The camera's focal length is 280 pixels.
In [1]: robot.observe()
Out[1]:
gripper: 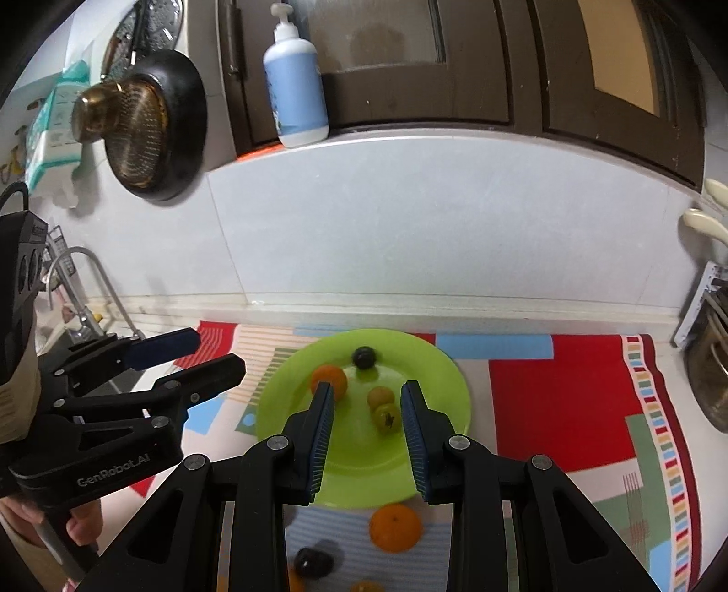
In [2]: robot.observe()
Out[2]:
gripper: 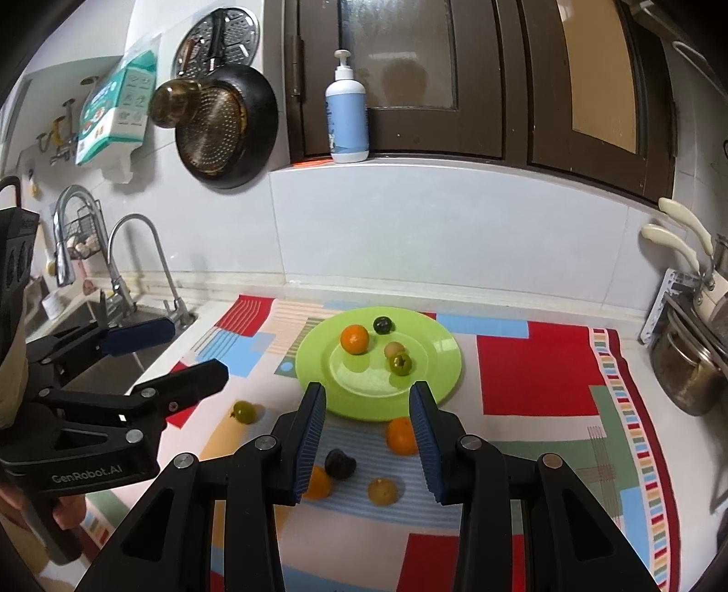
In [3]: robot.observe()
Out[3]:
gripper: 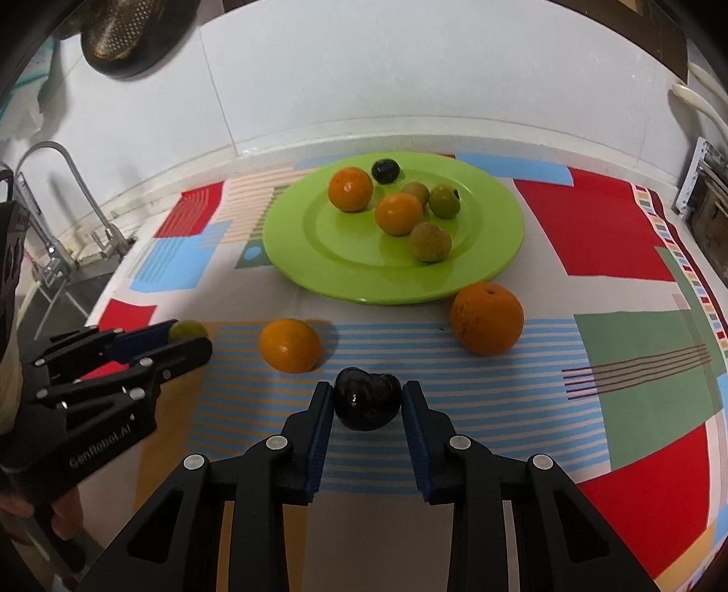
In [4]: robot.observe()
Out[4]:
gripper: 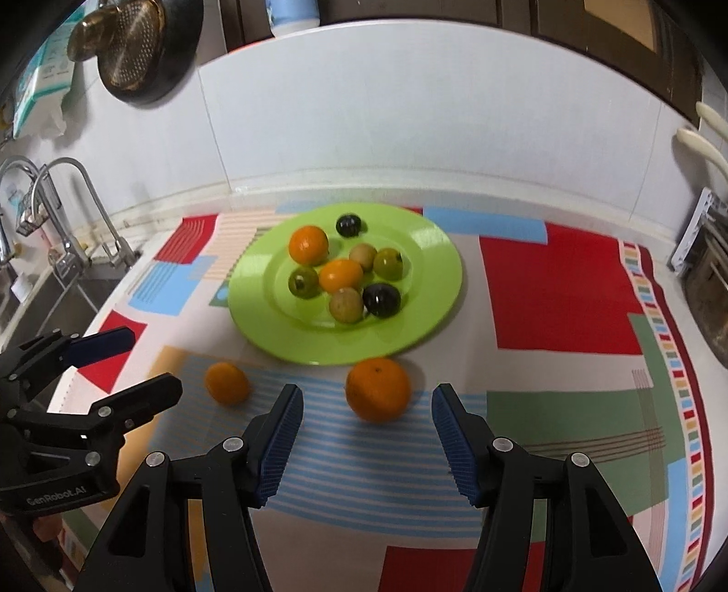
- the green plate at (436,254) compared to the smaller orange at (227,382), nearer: the smaller orange
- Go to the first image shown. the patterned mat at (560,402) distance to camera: 24.0 cm
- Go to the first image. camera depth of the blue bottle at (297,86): 23.0 cm
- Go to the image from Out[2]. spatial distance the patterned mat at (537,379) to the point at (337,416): 27.3 cm
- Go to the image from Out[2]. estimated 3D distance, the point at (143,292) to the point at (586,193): 102.1 cm
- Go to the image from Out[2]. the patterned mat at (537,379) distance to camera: 32.2 cm
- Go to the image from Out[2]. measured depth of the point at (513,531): 16.1 cm
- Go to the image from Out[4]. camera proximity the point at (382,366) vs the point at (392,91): the point at (382,366)
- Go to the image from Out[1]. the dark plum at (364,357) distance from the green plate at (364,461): 11.9 cm
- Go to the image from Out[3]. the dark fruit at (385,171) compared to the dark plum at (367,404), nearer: the dark plum
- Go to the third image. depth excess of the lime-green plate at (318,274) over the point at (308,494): 12.4 cm
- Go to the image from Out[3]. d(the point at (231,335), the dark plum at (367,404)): 12.2 cm
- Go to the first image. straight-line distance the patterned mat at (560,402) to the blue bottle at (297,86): 44.2 cm
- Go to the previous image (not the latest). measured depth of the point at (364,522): 10.1 cm
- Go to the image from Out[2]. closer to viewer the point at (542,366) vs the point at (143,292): the point at (542,366)
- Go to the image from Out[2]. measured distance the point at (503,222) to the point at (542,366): 21.7 cm
